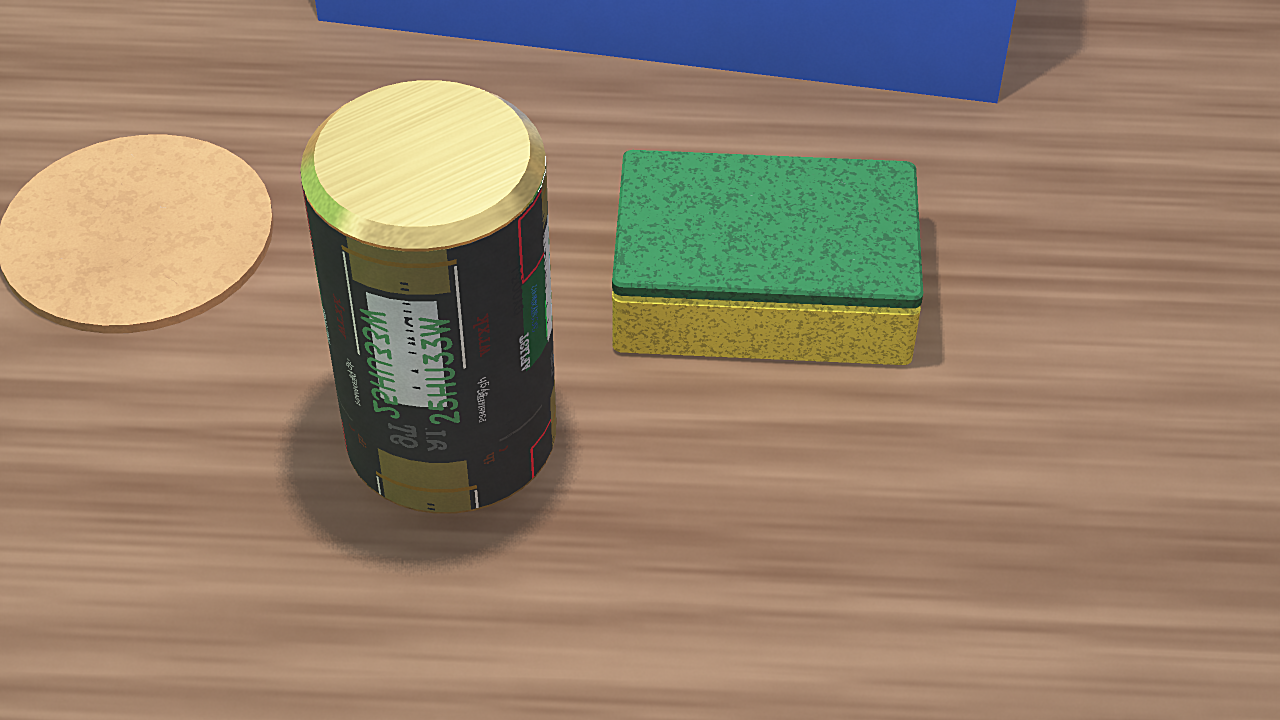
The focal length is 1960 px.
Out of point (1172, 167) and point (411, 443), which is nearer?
point (411, 443)

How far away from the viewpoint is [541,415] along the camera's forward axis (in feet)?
1.93

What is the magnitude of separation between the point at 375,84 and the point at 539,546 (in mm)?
222

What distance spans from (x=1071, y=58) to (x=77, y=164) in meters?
0.37

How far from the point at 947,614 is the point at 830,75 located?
0.24 m

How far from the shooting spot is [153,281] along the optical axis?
0.66 m

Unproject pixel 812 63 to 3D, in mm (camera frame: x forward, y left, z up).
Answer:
(727, -64, 110)

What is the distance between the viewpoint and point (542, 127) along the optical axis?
0.71m

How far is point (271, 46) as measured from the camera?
29.31 inches

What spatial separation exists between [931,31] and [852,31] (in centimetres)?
2.8

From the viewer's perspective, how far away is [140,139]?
704 mm

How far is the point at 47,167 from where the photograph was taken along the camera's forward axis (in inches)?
27.31

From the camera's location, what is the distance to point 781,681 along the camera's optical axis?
22.06 inches

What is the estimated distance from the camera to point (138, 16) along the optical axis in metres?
0.76

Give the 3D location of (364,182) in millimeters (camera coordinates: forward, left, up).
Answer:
(519, 73, 47)

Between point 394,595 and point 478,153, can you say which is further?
point 394,595

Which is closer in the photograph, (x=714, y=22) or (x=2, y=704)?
(x=2, y=704)
